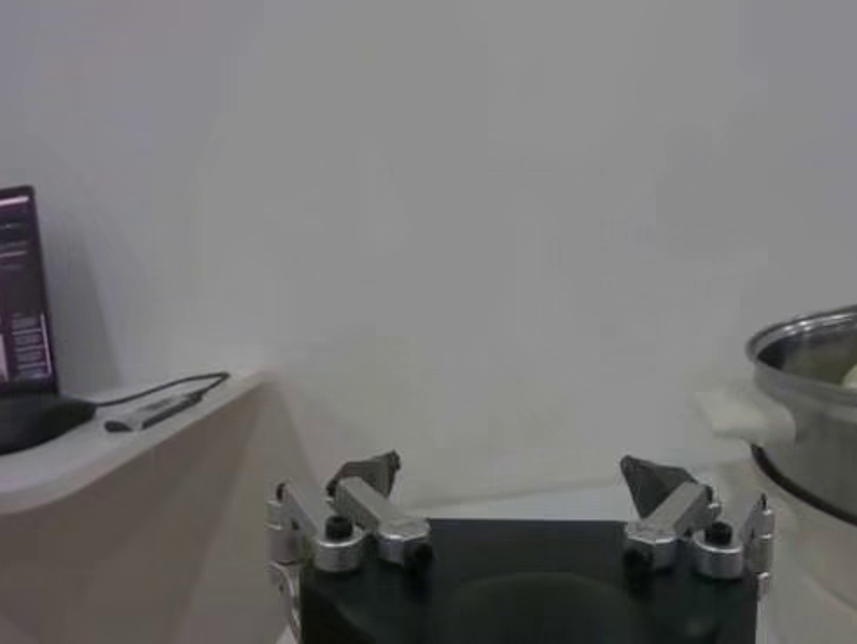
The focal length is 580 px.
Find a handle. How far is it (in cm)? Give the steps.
Position in the image: (745, 417)
Edges: (706, 419), (787, 409)
Size in pixels = √((787 - 706)² + (419 - 409)²) = 82 px
True size ≈ 4.7 cm
Distance = focal length × true size / size in pixels = 580 × 4.7 / 82 = 33.2 cm
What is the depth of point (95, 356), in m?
0.752
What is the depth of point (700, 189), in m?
0.664
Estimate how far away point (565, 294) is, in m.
0.691
